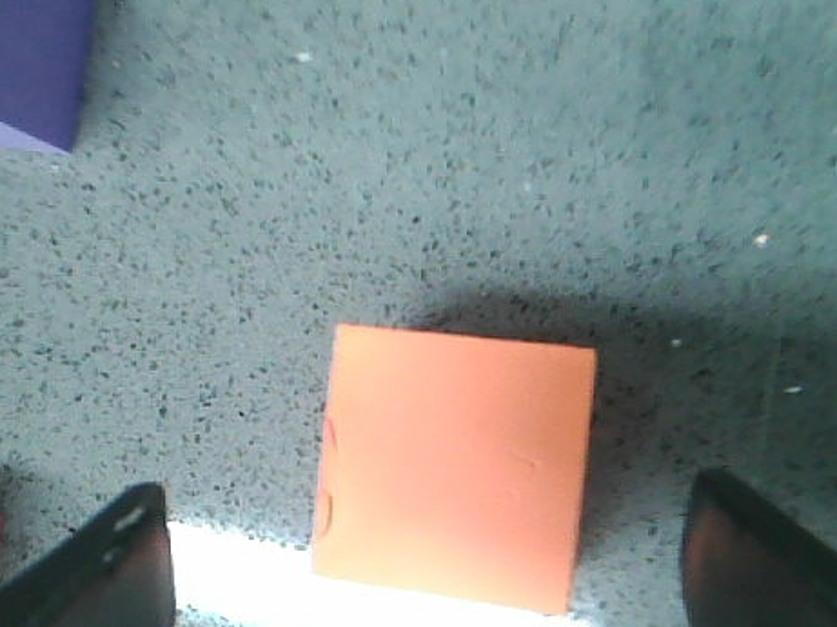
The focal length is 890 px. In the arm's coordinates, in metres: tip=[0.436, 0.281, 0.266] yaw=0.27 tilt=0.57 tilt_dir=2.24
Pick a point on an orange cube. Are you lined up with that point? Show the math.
Orange cube: at (454, 435)
Spot straight below the gripper: (541, 503)
Offset right in the image ~ -0.019 m
Offset up in the image ~ 0.016 m
Image right, in the arm's axes = (cos(yaw), sin(yaw)) = (cos(0.27), sin(0.27)) = (0.964, 0.267)
Image up, in the arm's axes = (-sin(yaw), cos(yaw)) = (-0.267, 0.964)
Move = offset right * image right + offset up * image up = -0.019 * (0.964, 0.267) + 0.016 * (-0.267, 0.964) = (-0.023, 0.010) m
New position = tip + move = (0.436, 0.281) + (-0.023, 0.010) = (0.413, 0.291) m
Distance to move = sqrt((-0.023)**2 + 0.010**2) = 0.025 m
Lined up (within 0.02 m)? 0.025 >= 0.02, so no
